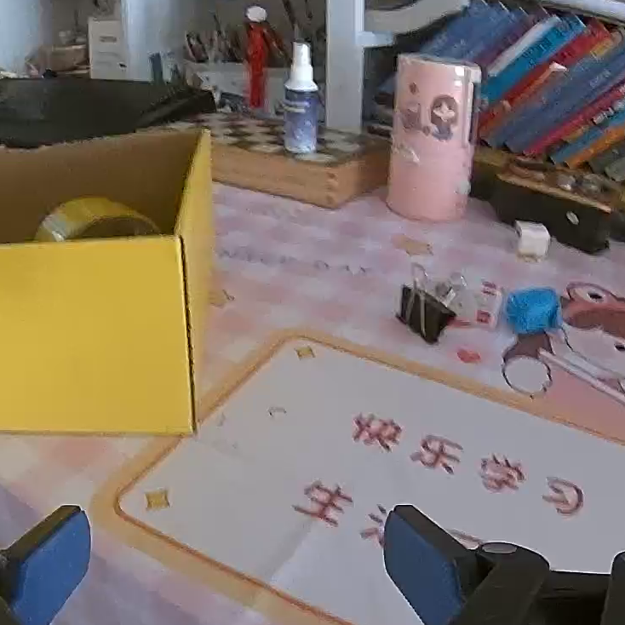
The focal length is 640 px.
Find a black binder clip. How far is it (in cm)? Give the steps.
Pixel: (423, 312)
Edges: (401, 293), (456, 312)
Span in the image = √((456 − 401)² + (312 − 293)²) = 58 px
Actual span ≈ 4.1 cm
Distance from the camera = focal length × actual span / span in the image = 640 × 4.1 / 58 = 45.2 cm
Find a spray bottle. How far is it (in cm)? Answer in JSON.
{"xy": [301, 98], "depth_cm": 61.6}
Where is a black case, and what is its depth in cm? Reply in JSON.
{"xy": [555, 209], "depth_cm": 56.3}
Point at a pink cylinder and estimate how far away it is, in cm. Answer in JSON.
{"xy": [429, 138], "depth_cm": 56.6}
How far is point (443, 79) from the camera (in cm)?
53.2
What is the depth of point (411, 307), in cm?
43.7
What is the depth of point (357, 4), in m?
0.648
